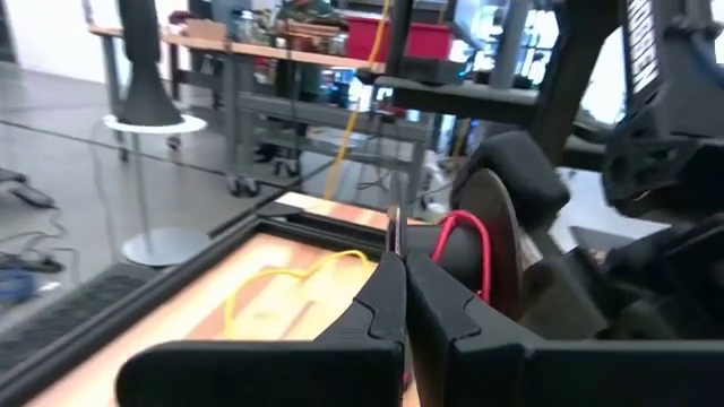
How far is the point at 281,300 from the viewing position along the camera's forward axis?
0.443 metres

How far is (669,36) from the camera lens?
0.235 meters

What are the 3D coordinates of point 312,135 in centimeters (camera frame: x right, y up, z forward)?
(-41.2, 57.0, 289.9)

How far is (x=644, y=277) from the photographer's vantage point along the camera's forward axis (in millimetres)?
141

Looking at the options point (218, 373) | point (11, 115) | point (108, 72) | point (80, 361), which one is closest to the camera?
point (218, 373)

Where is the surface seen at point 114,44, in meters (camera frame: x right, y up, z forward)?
(-1.849, 1.202, 2.676)

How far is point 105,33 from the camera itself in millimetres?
2541

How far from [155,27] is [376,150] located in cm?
127.2

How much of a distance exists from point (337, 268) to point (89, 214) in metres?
2.130

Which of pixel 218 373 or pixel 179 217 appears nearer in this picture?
pixel 218 373

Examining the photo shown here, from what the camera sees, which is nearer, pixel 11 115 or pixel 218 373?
pixel 218 373

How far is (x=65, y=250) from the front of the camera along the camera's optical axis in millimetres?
1685

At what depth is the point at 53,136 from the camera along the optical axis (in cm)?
314.4

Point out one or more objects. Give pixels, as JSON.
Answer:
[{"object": "thin dark strand", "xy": [394, 226]}, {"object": "reel", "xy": [497, 215]}]

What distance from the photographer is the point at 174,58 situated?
324.5cm

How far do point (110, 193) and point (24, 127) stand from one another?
1.743m

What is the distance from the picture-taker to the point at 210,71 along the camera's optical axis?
125.87 inches

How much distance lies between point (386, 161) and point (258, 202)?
93.1 centimetres
